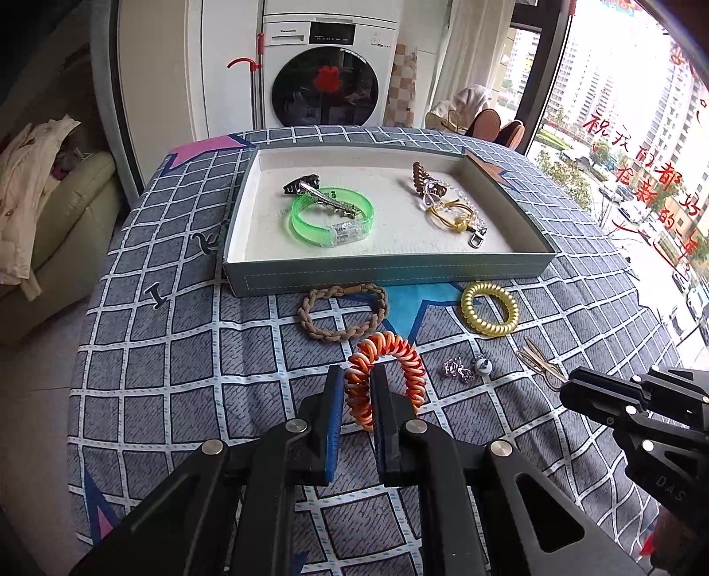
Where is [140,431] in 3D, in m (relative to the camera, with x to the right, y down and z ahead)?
(-0.140, 0.083, 0.120)

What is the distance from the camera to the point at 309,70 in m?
0.843

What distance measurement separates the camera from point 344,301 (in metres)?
0.196

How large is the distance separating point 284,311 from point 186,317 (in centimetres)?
7.6

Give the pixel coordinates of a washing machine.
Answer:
(328,79)

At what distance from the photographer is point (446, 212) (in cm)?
27.3

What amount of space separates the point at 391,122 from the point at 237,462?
1.547 metres

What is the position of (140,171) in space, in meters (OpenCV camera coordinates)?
(-0.836, -0.507, 0.709)

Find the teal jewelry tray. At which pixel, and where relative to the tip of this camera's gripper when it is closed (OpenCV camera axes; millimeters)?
(390, 272), offset (24, -56, 62)

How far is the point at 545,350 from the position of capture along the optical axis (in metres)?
0.188

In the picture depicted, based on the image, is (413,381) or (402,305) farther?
(402,305)

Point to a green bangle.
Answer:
(333,221)

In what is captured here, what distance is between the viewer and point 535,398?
0.159m

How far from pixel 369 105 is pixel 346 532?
143.8 cm

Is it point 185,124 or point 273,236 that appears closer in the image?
point 273,236

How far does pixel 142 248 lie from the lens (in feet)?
0.695

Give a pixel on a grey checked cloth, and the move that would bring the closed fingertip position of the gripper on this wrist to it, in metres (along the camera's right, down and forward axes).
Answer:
[177,354], offset (-0.123, 0.001, 0.026)

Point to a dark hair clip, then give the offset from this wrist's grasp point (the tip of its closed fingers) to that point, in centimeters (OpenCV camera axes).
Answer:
[297, 185], offset (-6.2, -15.5, 12.8)

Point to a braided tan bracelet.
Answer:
(344,310)

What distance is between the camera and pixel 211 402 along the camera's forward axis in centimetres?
13.9

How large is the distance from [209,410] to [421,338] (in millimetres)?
144

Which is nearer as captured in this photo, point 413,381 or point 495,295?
point 413,381

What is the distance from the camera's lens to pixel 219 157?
33.4 centimetres
